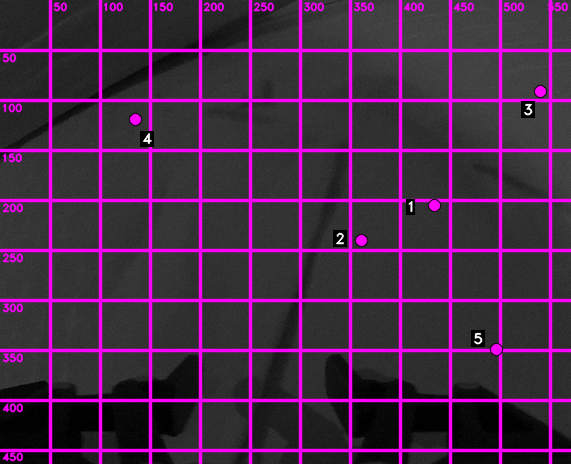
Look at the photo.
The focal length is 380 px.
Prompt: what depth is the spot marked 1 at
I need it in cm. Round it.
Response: 21

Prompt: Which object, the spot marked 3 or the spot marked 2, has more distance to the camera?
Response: spot marked 3

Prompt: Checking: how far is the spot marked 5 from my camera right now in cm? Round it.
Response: 15

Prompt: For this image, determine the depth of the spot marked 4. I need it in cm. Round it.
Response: 39

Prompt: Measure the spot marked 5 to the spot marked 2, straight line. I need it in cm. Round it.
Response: 9

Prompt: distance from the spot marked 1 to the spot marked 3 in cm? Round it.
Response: 17

